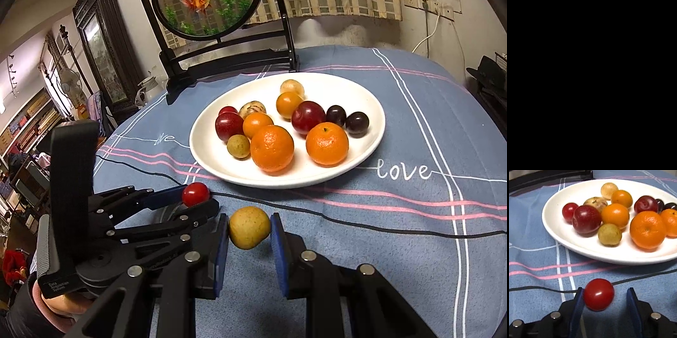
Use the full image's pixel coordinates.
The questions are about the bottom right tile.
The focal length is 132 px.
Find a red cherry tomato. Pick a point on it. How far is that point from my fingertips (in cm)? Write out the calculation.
Where the fingertips would meet: at (604, 291), depth ~ 13.1 cm
Red cherry tomato: at (598, 294), depth ~ 10.8 cm
Forward = object depth - fingertip depth = 10.8 - 13.1 = -2.3 cm
Right of the fingertips ~ -0.5 cm
Down from the fingertips ~ -0.3 cm
Distance = sqrt(forward**2 + right**2 + down**2) = sqrt((-2.3)**2 + (-0.5)**2 + (-0.3)**2) = 2.4 cm
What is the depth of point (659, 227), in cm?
13.7
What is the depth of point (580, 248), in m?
0.12
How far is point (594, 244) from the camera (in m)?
0.17
